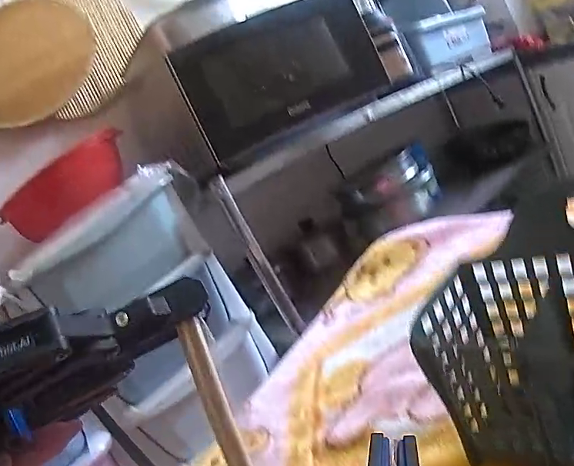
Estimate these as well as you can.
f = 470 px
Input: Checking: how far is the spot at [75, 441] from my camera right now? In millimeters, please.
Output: The spot at [75, 441] sits about 763 millimeters away.
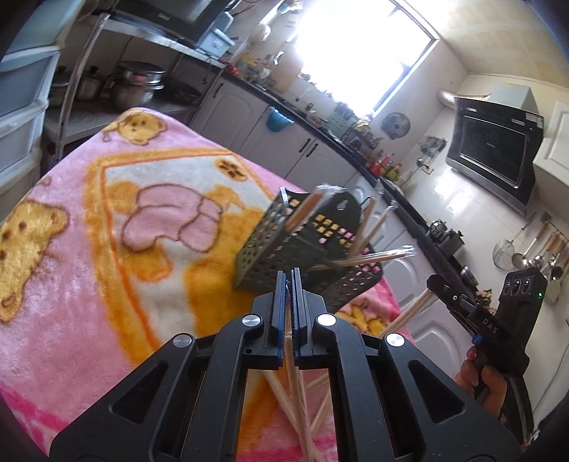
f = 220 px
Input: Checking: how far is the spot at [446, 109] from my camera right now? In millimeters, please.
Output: The spot at [446, 109] sits about 1621 millimeters away.
